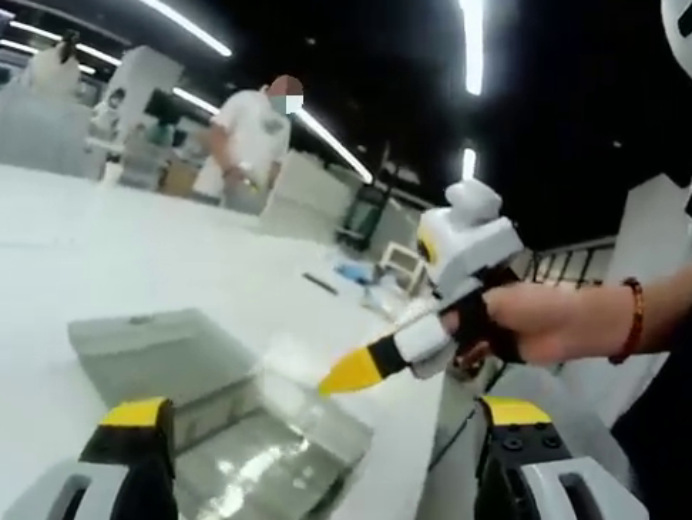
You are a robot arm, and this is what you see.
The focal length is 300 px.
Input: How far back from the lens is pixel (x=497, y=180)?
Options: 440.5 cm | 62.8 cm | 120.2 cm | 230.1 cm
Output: 440.5 cm
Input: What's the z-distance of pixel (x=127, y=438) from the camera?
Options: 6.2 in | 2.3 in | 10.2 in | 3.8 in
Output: 2.3 in
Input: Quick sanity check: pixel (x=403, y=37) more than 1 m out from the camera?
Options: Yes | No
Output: Yes
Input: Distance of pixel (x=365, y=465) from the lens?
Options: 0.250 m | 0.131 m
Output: 0.250 m
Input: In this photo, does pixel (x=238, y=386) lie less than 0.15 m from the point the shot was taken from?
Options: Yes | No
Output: No
